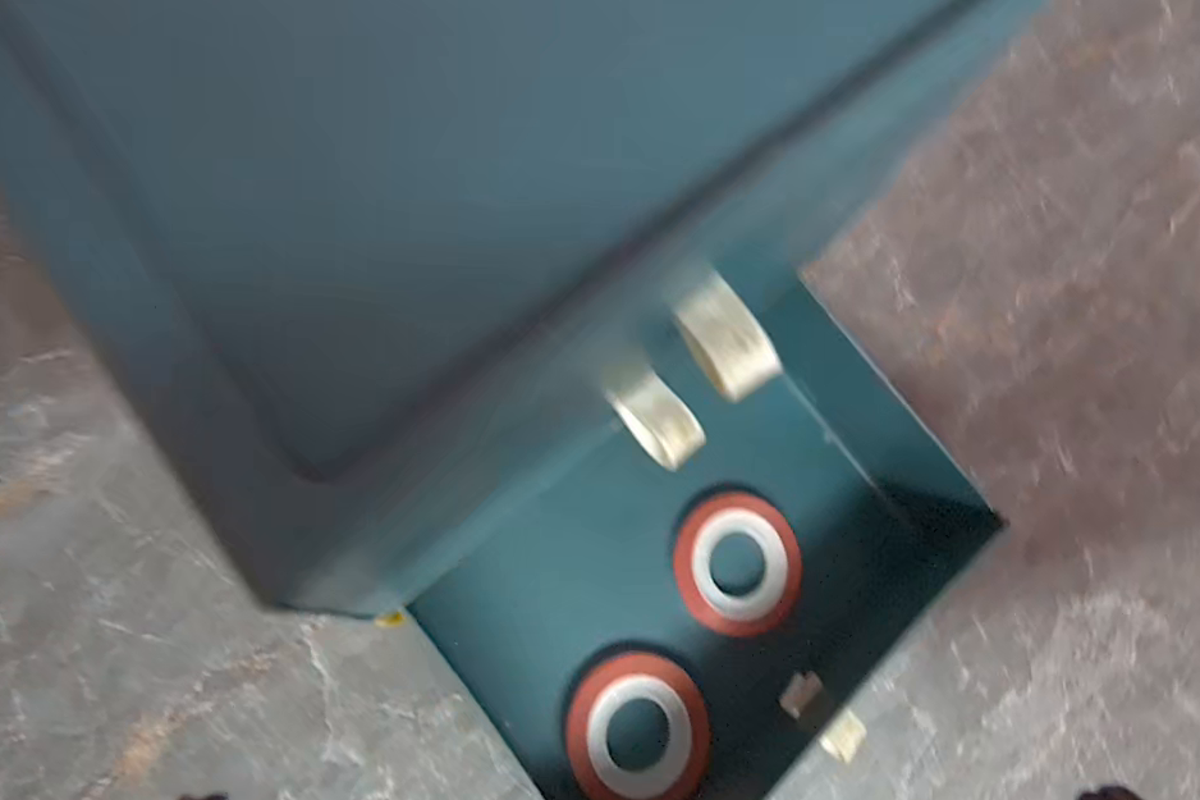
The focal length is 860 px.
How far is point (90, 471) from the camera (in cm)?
32.5
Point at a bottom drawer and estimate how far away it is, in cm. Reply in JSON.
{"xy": [667, 617], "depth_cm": 34.5}
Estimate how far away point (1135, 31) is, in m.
0.48
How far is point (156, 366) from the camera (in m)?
0.12
